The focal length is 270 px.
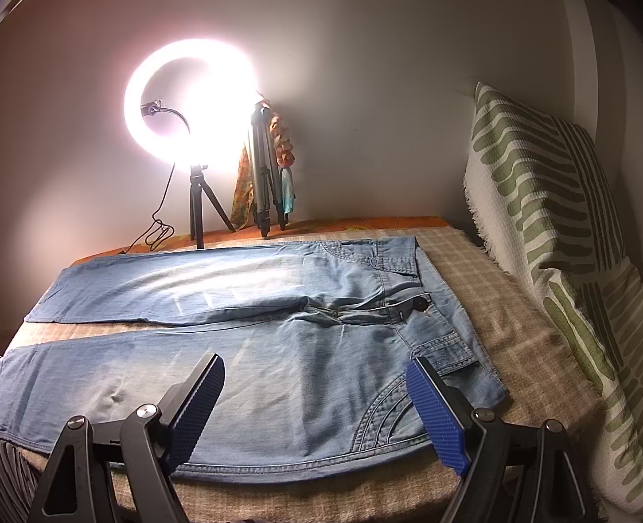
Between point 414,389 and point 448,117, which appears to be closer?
point 414,389

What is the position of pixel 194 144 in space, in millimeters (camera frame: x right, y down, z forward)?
(-258, -245, 488)

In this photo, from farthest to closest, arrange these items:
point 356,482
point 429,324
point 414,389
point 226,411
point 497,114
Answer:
point 497,114
point 429,324
point 226,411
point 356,482
point 414,389

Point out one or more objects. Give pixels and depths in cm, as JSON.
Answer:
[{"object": "jeans", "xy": [266, 351], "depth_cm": 34.6}, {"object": "green-striped cushion", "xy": [545, 241], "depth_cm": 42.1}]

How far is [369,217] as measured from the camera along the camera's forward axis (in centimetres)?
72.0

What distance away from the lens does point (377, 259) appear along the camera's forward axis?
52.1 centimetres

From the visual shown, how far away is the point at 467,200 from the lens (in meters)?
0.655

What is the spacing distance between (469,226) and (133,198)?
93.8cm

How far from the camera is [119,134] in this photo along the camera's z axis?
19.04 inches

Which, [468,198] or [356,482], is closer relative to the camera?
[356,482]

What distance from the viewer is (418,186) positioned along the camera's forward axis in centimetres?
69.7

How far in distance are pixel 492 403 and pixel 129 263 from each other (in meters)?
0.767

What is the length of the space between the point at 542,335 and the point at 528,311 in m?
0.061

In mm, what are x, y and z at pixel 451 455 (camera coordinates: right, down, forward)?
(42, 60, 63)

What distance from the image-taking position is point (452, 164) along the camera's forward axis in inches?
26.30

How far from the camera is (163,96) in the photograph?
411 millimetres

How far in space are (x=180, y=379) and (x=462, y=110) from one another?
2.784ft

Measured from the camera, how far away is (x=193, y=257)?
560mm
